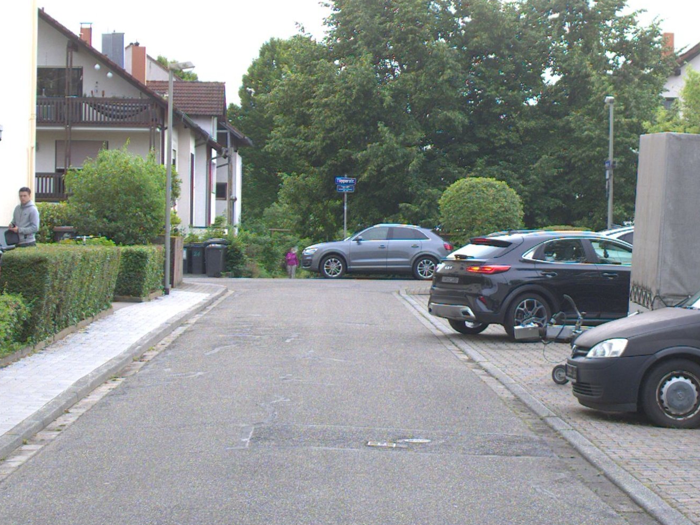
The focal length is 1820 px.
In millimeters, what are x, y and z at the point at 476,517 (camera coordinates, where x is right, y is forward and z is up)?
(656, 9482, -1315)

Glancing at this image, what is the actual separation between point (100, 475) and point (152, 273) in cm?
2100

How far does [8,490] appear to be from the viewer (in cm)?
1067

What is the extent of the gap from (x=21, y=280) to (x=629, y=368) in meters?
7.80

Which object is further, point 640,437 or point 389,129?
point 389,129

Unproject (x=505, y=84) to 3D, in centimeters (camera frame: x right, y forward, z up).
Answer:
(470, 5528, 535)

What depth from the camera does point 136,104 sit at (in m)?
67.7

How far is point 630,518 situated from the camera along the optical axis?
9685mm

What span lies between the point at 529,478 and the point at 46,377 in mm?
6788

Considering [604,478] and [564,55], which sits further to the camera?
[564,55]

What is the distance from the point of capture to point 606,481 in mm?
11407

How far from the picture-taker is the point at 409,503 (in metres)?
9.94

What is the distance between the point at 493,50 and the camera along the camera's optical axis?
5747 centimetres

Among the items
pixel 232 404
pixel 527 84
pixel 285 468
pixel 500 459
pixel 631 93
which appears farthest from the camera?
pixel 527 84

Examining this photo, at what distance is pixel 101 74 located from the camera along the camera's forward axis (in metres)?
68.4

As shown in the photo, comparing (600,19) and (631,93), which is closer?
(631,93)

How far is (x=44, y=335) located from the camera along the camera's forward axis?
64.6ft

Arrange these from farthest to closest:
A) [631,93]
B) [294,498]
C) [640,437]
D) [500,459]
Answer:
[631,93], [640,437], [500,459], [294,498]

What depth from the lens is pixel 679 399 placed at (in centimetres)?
1441

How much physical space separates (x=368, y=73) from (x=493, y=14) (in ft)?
15.4

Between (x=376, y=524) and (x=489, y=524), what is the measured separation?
671 millimetres

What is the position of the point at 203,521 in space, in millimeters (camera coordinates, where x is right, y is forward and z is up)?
(-744, 9251, -1301)

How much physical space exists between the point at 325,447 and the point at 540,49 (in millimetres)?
44175
